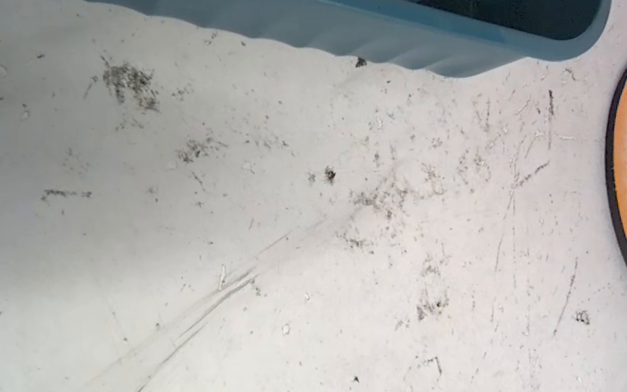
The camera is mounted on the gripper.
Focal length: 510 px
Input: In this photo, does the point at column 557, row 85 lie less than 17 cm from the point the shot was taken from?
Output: No
